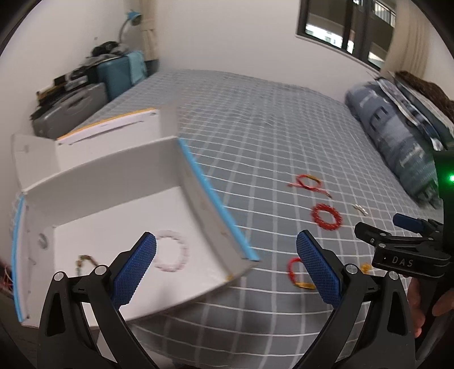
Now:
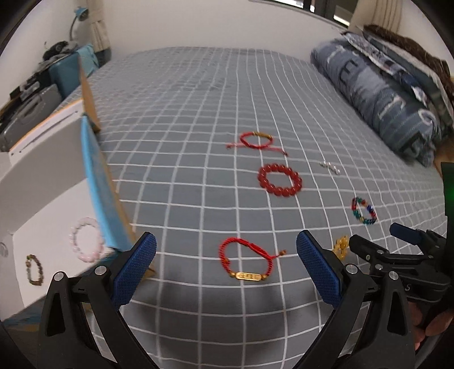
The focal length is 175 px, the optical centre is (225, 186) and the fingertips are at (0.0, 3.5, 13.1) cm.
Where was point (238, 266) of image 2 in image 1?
[300, 278]
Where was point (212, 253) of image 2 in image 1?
[283, 268]
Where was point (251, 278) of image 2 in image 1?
[309, 287]
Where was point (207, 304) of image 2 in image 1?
[278, 306]
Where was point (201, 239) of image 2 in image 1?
[274, 258]
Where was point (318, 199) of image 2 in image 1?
[351, 234]
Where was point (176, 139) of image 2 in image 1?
[245, 171]
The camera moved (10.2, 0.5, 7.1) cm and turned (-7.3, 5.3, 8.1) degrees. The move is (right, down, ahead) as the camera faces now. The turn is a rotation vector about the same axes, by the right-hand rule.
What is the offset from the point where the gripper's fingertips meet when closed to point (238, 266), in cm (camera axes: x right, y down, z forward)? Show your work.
Same point in image 1: (300, 278)
Lens distortion: too large to triangulate
Depth by eye ≈ 19.7 cm
Right of the camera ≈ 1.5 cm
Down from the camera ≈ 9.8 cm
From the fingertips = (right, down, depth) − fingertips = (1.5, 9.8, 19.7) − (0.0, 3.5, 13.1) = (1.5, 6.3, 6.6) cm
Would the fingertips close on that exact spot? no
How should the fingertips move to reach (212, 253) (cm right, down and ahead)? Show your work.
Same point in image 1: (283, 268)
Lens distortion: too large to triangulate
Depth by eye ≈ 20.6 cm
Right of the camera ≈ -1.6 cm
Down from the camera ≈ 8.3 cm
From the fingertips = (right, down, depth) − fingertips = (-1.6, 8.3, 20.6) − (0.0, 3.5, 13.1) = (-1.6, 4.8, 7.5) cm
Would the fingertips close on that exact spot? no
